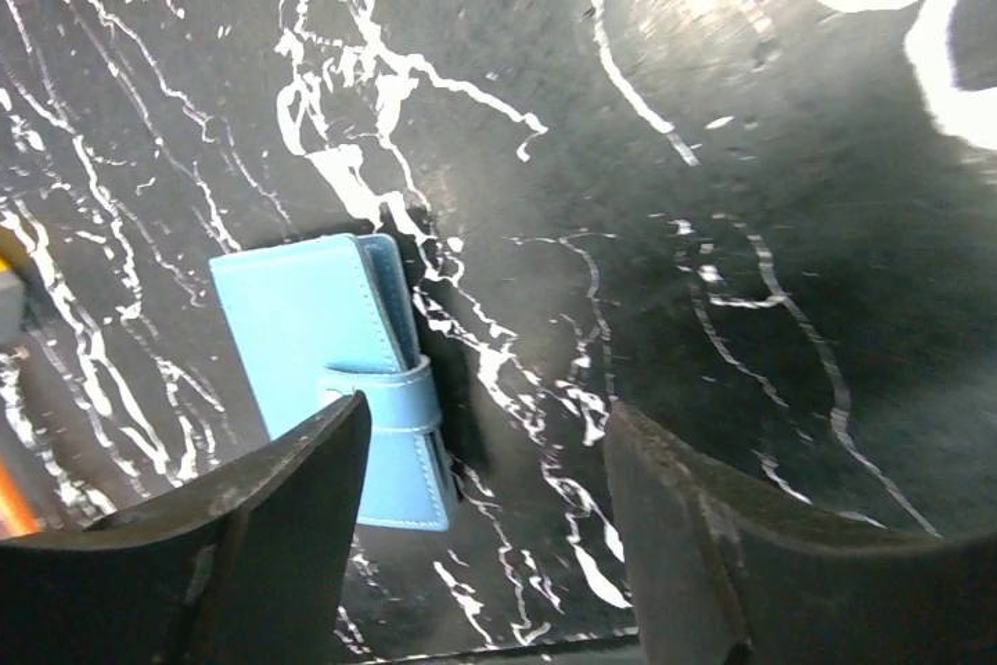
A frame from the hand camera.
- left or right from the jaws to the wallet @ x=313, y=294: left
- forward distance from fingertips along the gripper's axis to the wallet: 4.9 centimeters
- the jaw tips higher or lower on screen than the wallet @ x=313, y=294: lower
